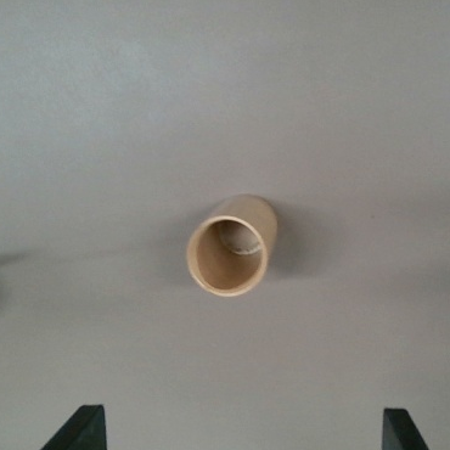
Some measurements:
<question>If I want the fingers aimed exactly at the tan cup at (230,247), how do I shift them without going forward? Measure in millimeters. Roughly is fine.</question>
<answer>44 left / 14 up</answer>
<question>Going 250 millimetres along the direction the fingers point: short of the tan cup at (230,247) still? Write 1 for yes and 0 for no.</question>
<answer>1</answer>
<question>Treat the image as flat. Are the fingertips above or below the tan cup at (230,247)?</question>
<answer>below</answer>
